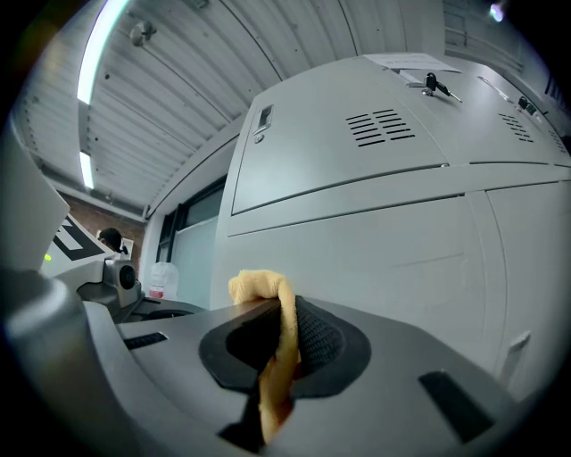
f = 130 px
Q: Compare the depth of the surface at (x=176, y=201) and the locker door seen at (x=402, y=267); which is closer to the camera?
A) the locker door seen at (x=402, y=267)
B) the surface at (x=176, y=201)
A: A
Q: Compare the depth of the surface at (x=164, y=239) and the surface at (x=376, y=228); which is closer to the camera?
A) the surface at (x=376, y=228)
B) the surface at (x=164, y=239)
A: A
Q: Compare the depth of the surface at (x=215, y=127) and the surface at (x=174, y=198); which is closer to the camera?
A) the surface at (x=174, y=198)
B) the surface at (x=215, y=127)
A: B
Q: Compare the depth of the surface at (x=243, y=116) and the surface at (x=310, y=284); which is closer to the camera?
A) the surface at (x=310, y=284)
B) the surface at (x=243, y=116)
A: A
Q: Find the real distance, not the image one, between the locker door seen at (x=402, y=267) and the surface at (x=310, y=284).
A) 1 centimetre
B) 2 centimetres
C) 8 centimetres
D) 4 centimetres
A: C
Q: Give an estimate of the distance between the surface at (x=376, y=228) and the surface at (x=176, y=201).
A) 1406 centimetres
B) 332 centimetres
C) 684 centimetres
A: B
